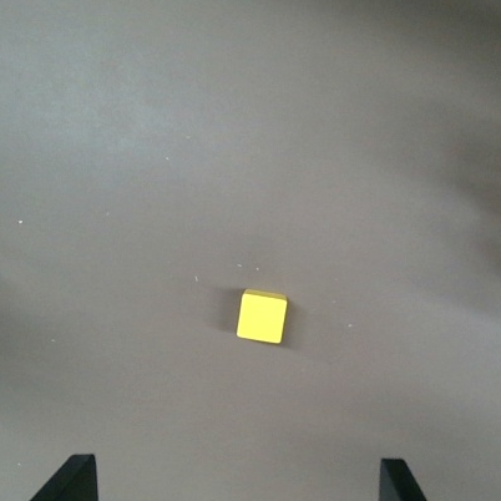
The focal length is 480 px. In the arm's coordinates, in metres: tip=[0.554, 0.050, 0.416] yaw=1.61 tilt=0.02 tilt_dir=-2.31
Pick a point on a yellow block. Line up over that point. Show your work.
Yellow block: at (262, 317)
Going straight down, the gripper lands at: (267, 314)
Gap right in the image ≈ -0.005 m
Gap up in the image ≈ -0.003 m
Image right, in the arm's axes = (cos(yaw), sin(yaw)) = (cos(1.61), sin(1.61)) = (-0.039, 0.999)
Image up, in the arm's axes = (-sin(yaw), cos(yaw)) = (-0.999, -0.039)
Move = gap right · image right + gap up · image up = -0.005 · (-0.039, 0.999) + (-0.003) · (-0.999, -0.039) = (0.003, -0.005) m
Goal = tip + move = (0.554, 0.050) + (0.003, -0.005) = (0.557, 0.045) m
Length of the move = √(0.003² + (-0.005)²) = 0.006 m
Already lined up (within 0.02 m)? 0.006 < 0.02, so yes
